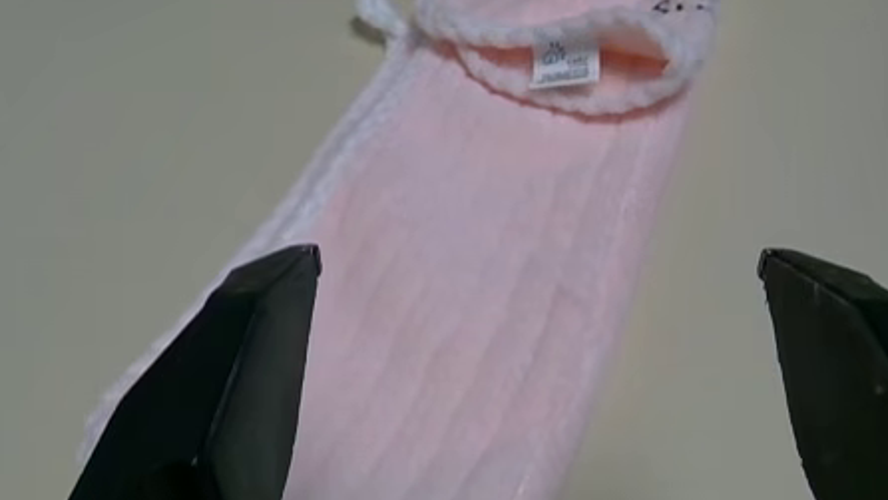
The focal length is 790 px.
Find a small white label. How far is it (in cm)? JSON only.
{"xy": [560, 62], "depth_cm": 30.4}
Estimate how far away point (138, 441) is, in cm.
7.7
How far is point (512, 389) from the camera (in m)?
0.227
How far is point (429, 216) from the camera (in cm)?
27.1
